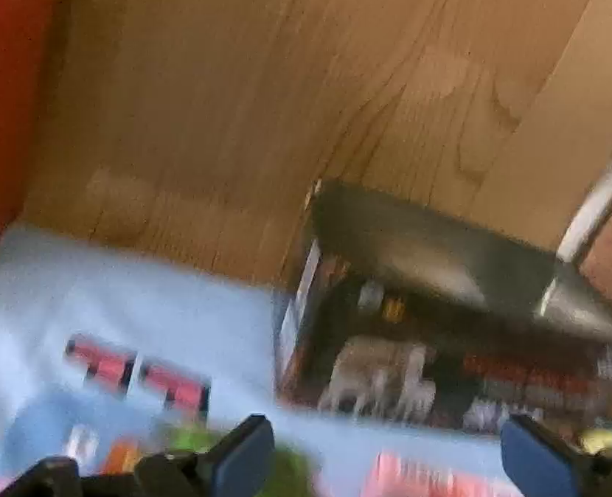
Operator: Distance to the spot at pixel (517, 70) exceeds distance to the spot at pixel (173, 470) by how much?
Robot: About 235 mm.
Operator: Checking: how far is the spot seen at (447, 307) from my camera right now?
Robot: Close to 242 mm.
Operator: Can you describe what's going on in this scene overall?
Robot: A blurry close-up shows a dark box with a pale animal picture, resting on a light blue surface with colourful printed designs. Behind it is a wood-grain surface, with a strip of red at the left edge. The tips of a gripper poke in along the bottom.
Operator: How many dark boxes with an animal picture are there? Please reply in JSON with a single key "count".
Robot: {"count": 1}
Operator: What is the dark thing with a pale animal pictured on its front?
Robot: A dark printed box
